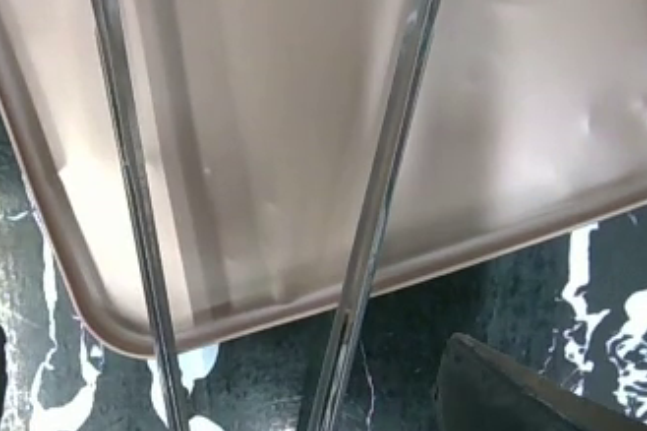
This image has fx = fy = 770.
**Question:** Right or left: which way would the tray located at (575, 105) need to move to be horizontally centred in the frame?
[a] left
[b] right
**Answer:** [a] left

**Question:** Moving 3.6 centimeters along the pointing direction, do the gripper's fingertips overshoot the tray located at (575, 105)?
[a] No
[b] Yes
**Answer:** [a] No

